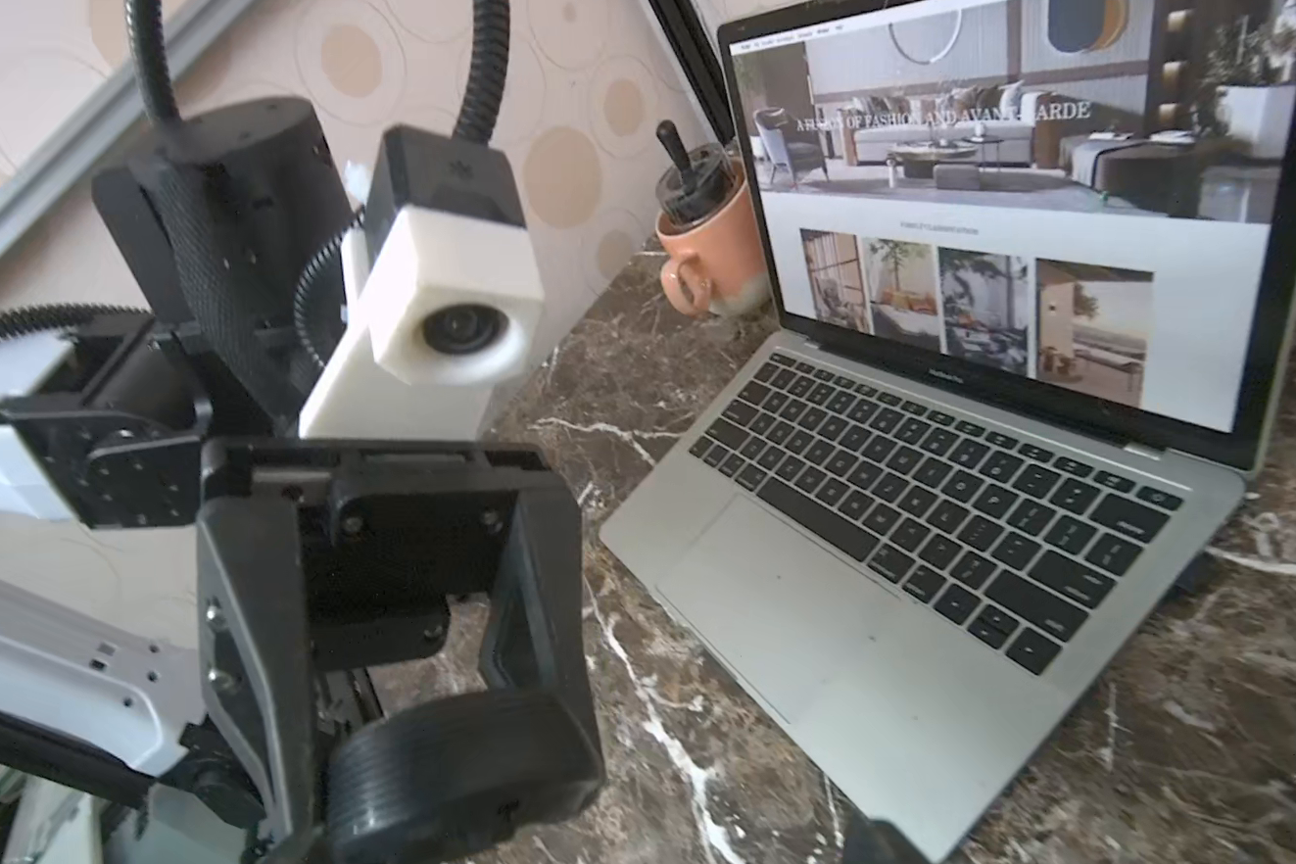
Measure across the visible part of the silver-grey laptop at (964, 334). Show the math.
Physical size ≈ 28.7 cm
Edge pixels: (773, 290), (1272, 407)
Size in the image = √((1272 − 773)² + (407 − 290)²) = 513 px
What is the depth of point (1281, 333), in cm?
24.6
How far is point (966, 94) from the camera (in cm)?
29.8
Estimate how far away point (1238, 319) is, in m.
0.255
